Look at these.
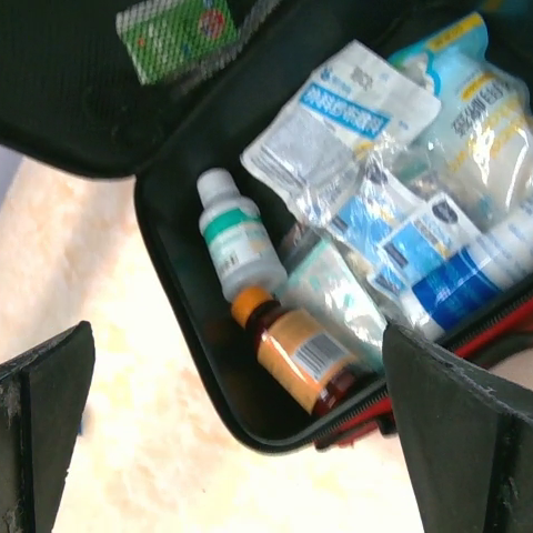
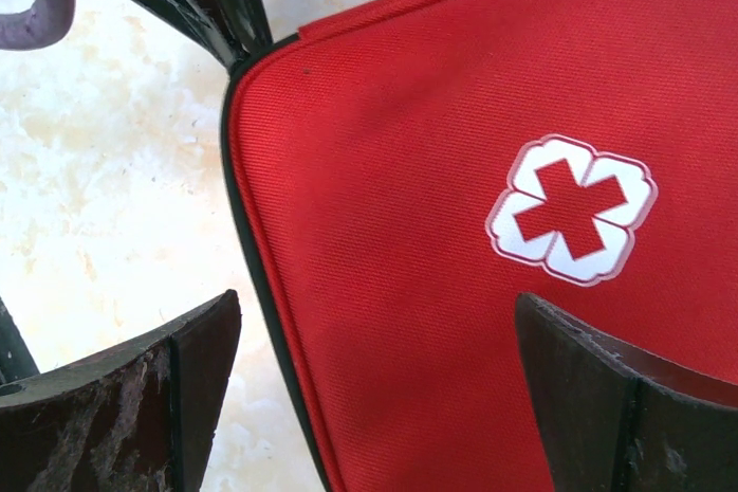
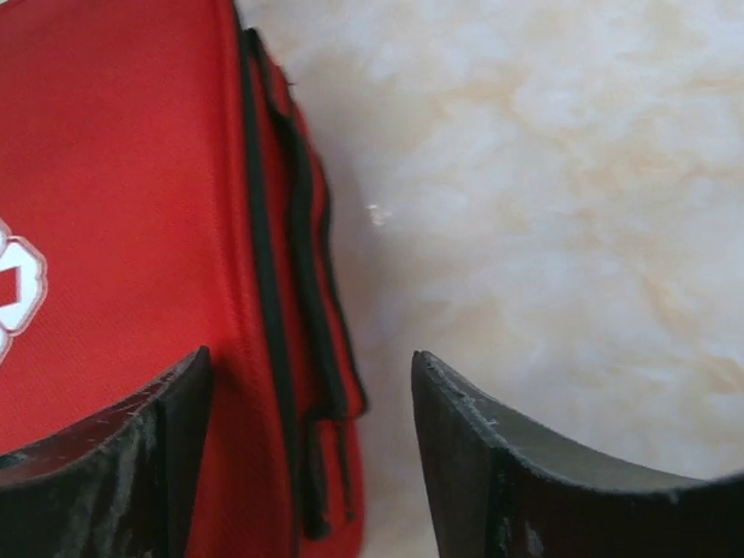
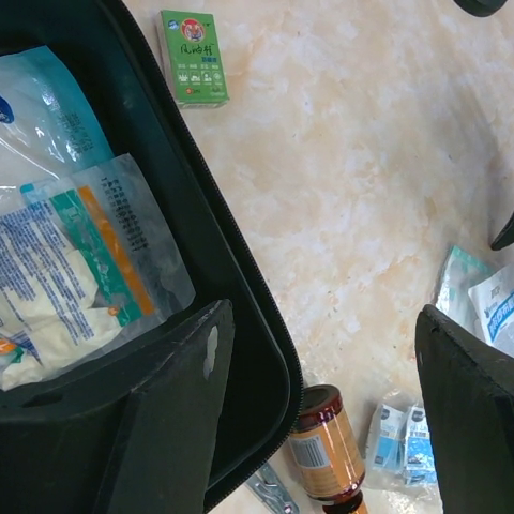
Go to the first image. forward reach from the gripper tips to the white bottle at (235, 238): 15 cm.
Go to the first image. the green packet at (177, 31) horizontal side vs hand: Left.
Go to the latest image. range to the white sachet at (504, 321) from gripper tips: 34 cm.
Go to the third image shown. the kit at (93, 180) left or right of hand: Left.
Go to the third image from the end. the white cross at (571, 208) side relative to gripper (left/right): Right.
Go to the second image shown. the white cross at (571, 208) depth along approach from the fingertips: 5 cm.
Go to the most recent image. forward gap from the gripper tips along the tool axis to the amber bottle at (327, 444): 2 cm.
